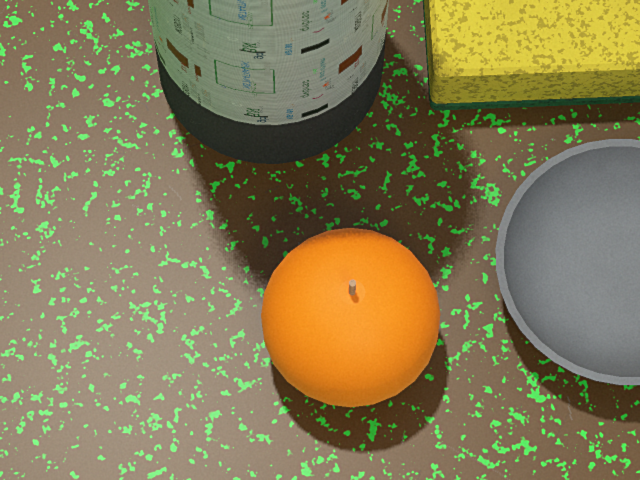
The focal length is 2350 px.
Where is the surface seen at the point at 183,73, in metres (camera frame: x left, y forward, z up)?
(0.049, 0.851, 0.060)

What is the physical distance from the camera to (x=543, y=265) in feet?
2.900

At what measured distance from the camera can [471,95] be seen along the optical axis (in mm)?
897

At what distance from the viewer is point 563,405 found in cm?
87.2

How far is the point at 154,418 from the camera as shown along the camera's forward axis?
2.852 feet

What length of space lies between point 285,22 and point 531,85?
0.143 m

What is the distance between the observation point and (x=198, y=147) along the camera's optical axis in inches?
35.62

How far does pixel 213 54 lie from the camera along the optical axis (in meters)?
0.814

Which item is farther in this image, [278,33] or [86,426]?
[86,426]

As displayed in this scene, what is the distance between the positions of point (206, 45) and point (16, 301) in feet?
0.455

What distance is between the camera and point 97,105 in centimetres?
91.0

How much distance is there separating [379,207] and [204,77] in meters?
0.098

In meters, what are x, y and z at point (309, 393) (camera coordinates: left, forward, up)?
(0.004, 0.841, -0.055)

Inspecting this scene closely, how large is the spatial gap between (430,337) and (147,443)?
11.4cm

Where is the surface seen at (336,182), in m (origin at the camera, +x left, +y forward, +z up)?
(-0.006, 0.900, 0.022)

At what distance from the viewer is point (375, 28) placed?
840 millimetres

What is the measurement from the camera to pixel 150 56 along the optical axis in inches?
36.12

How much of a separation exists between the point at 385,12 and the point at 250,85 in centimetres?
5.8

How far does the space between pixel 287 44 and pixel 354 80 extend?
66 millimetres
